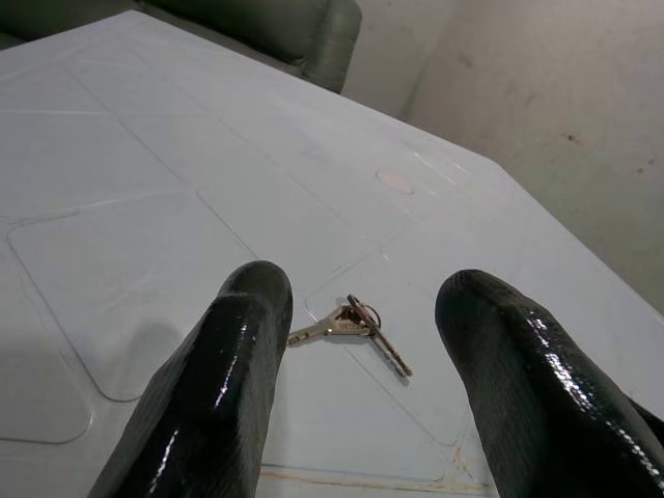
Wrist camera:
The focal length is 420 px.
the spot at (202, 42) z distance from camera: 70.3cm
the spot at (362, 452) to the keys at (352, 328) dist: 7.0cm
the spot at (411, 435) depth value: 19.7cm
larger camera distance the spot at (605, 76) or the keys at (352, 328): the spot at (605, 76)
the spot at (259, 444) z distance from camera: 7.8cm
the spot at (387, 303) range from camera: 27.8cm
